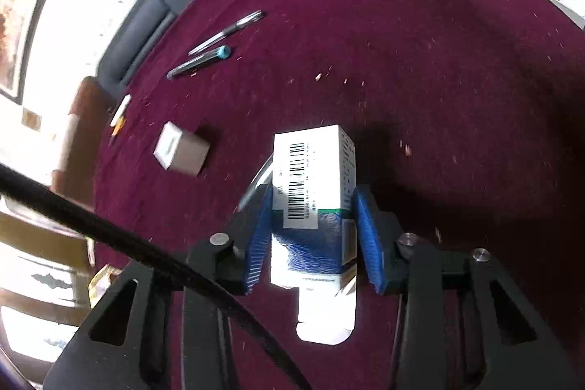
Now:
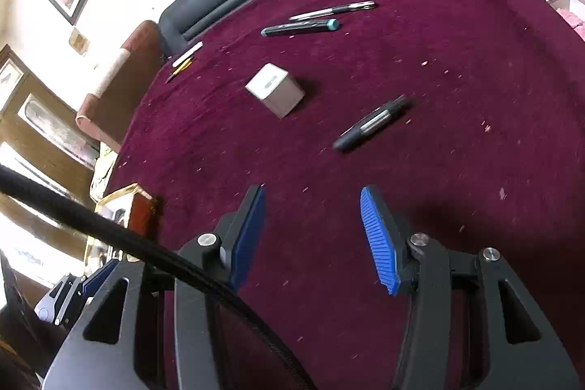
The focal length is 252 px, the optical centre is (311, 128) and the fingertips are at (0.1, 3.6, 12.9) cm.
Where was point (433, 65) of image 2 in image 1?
[329, 77]
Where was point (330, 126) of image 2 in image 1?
[236, 180]
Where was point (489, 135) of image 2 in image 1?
[411, 159]
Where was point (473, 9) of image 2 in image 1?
out of view
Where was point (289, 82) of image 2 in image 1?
[186, 141]
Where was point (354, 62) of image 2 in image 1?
[248, 94]
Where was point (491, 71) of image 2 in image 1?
[403, 64]
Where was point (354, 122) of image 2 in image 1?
[256, 176]
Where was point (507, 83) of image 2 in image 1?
[427, 75]
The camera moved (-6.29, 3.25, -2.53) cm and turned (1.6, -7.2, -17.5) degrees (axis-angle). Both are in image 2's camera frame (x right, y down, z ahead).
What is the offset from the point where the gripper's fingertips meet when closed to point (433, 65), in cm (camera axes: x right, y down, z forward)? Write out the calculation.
Same point in image 1: (329, 77)
Lens distortion: too large to triangulate
Estimated depth ≈ 19.6 cm
Right of the camera ≈ 10.6 cm
Down from the camera ≈ -5.4 cm
Offset = (right, down, depth) − fingertips = (10.6, -5.4, 19.6) − (0.1, 3.6, 12.9) = (10.5, -9.0, 6.7) cm
Would the fingertips close on that exact spot? no
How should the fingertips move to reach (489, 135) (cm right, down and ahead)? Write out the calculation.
Same point in image 1: (411, 159)
Lens distortion: large, but it mostly cancels out here
With the camera's turn undone = (411, 159) rotated by (-1.6, 7.2, 17.5) degrees = (434, 204)
Shift in y = 204 − 135 = 69 px
Pixels from centre = 204 − 128 = 76 px
Depth = (focal length × move down − pixels from centre × move ahead) / shift = (252 × 3.25 − 76 × (-2.53)) / 69 = (819 − (-192.28)) / 69 = 1011.28 / 69 = 14.7 cm
Right of the camera ≈ 12.7 cm
Down from the camera ≈ 0.5 cm
Offset = (right, down, depth) − fingertips = (12.7, 0.5, 14.7) − (0.1, 3.6, 12.9) = (12.6, -3.1, 1.8) cm
Would the fingertips close on that exact spot? no
